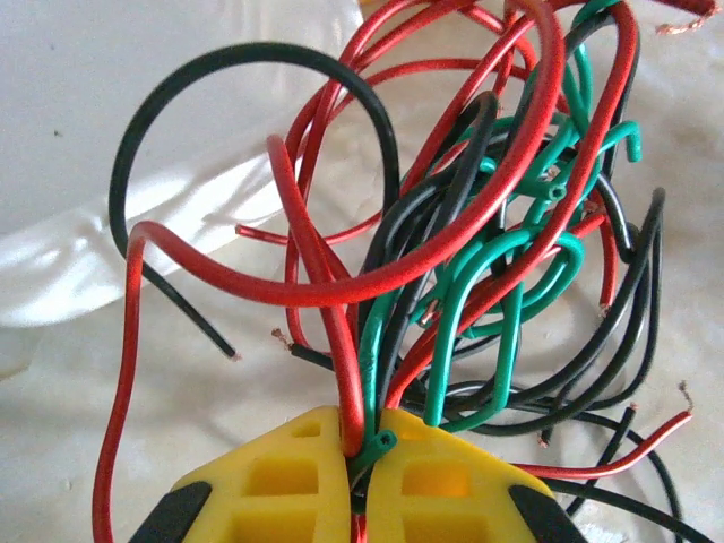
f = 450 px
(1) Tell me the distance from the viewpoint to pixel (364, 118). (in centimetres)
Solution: 20.2 centimetres
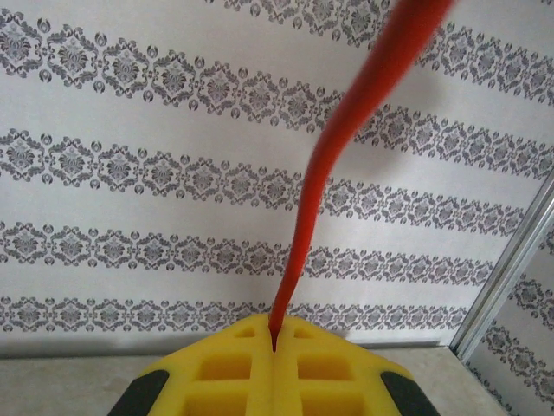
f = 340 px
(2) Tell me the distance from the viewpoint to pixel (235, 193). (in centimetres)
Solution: 54.2 centimetres
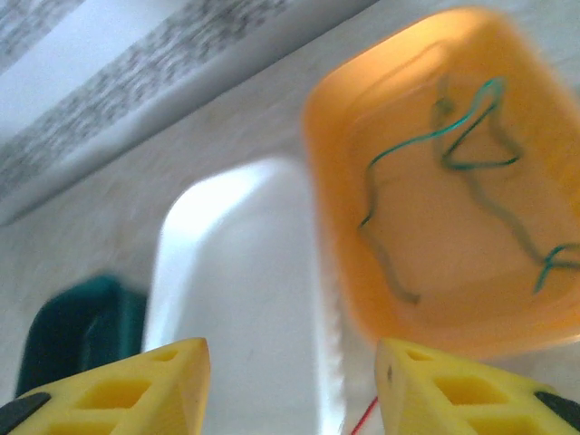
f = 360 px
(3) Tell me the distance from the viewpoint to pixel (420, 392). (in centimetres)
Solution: 6.5 centimetres
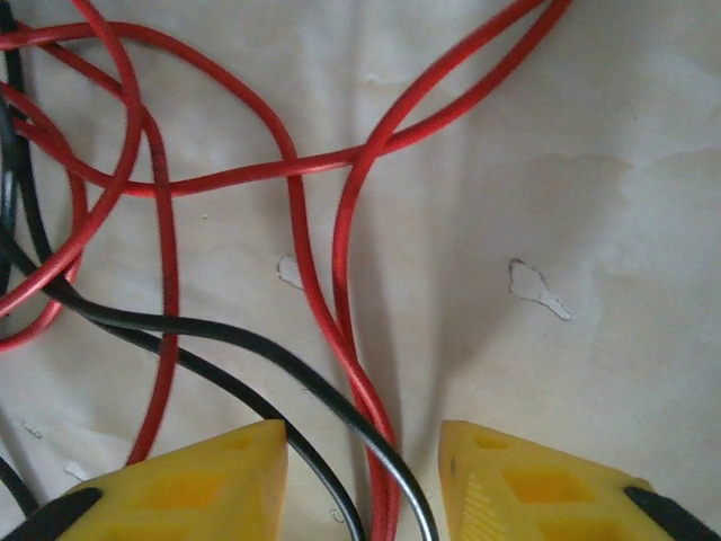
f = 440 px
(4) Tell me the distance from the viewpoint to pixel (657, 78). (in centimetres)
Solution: 8.6 centimetres
